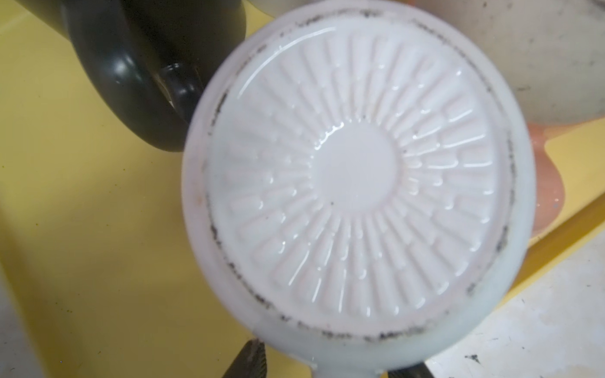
Prompt: How far back from the lens is point (163, 22)? Reply in plain English.
Response: From the viewpoint of this photo, point (163, 22) is 11.6 cm away.

Prompt: How far does point (243, 196) lie from the point of view of this shot? Reply in plain English.
Response: From the lens, point (243, 196) is about 7.3 cm away.

Prompt: What's the depth of the glossy white ceramic mug at (356, 171) in this frame? Reply in plain English.
Response: The glossy white ceramic mug at (356, 171) is at a depth of 7.4 cm.

Prompt: Distance of the glossy white ceramic mug at (356, 171) relative to point (243, 196)? Reply in plain English.
Response: The actual distance between point (243, 196) and the glossy white ceramic mug at (356, 171) is close to 2.9 cm.

Prompt: For point (186, 184) and point (204, 352), which is farther from the camera? Reply in plain English.
Response: Comparing point (186, 184) with point (204, 352), the object at greater depth is point (204, 352).

Prompt: Give the depth of point (587, 60) relative to the camera. Reply in plain English.
Response: In this image, the depth of point (587, 60) is roughly 6.7 cm.

Prompt: how far apart point (204, 352) and point (186, 184)
Reply in plain English.
Response: The distance of point (204, 352) from point (186, 184) is about 11.2 cm.

Prompt: What's nearer the camera in this picture, point (274, 113) or point (105, 262)? Reply in plain English.
Response: Point (274, 113) and point (105, 262) differ in depth, and the closer of them is point (274, 113).

